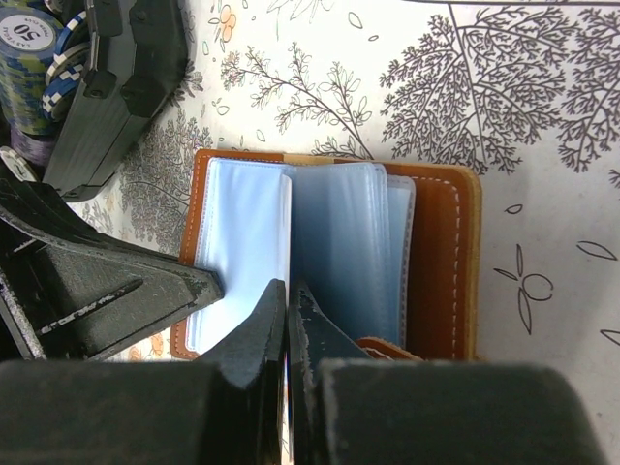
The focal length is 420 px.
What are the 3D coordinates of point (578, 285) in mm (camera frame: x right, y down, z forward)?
(60, 12, 95)

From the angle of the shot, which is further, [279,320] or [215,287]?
[215,287]

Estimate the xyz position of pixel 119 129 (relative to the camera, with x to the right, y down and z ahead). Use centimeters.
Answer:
(-11.9, -6.4, 25.5)

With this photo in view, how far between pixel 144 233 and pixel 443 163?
231mm

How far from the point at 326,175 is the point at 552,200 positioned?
0.206ft

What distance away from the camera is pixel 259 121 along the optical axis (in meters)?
0.18

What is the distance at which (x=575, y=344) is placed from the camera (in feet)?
0.32

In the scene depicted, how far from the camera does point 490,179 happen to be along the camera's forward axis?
10.9cm

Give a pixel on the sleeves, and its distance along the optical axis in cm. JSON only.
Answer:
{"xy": [342, 243], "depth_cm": 13.0}

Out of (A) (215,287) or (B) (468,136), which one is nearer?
(B) (468,136)

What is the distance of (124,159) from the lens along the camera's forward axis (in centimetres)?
31.7

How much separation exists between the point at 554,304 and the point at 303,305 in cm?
6.0

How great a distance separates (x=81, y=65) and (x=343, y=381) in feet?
0.86

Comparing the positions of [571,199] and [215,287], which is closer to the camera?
[571,199]

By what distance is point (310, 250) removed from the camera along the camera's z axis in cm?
14.0

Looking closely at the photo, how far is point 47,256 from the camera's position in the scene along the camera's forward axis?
0.599 ft

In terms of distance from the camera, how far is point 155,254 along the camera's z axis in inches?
7.85

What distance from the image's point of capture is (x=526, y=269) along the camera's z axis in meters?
0.10
